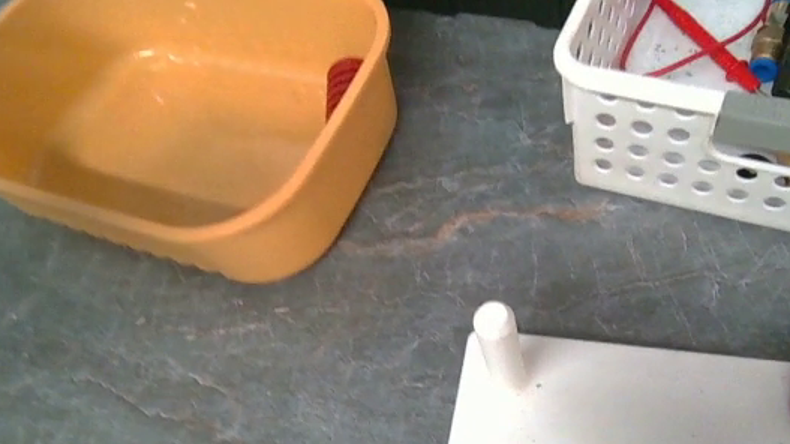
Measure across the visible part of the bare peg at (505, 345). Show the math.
True span ~ 1.3 cm
Endpoints: (481, 351), (519, 342)
Apparent span = sqrt((519 - 481)**2 + (351 - 342)**2) = 39 px
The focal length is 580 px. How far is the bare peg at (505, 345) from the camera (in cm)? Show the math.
Distance from the camera = focal length * true span / apparent span = 580 * 1.3 / 39 = 19.3 cm
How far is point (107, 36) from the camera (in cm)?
36.6
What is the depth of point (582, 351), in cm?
23.5
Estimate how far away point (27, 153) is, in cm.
34.8
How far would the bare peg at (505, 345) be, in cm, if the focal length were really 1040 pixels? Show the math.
Distance from the camera = focal length * true span / apparent span = 1040 * 1.3 / 39 = 34.7 cm
